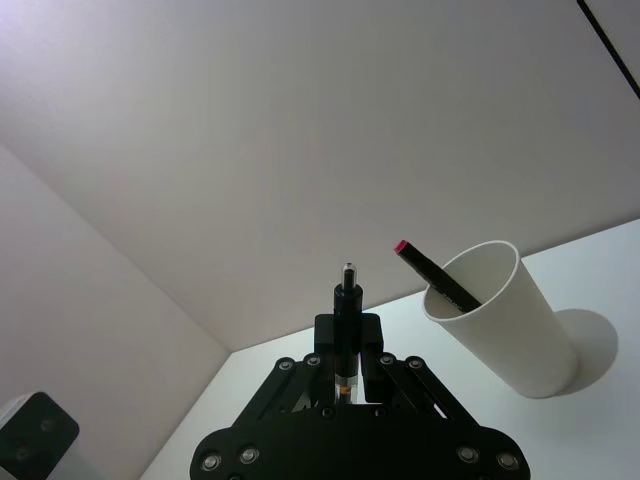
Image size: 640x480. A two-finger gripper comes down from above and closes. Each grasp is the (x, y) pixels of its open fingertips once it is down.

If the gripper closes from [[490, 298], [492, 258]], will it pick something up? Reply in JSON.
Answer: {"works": true}

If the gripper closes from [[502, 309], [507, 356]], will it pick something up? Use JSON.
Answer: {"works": true}

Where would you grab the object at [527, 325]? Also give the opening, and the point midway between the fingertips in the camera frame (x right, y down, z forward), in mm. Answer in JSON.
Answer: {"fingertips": [[401, 293], [442, 244]], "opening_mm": 62, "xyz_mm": [90, 26, 351]}

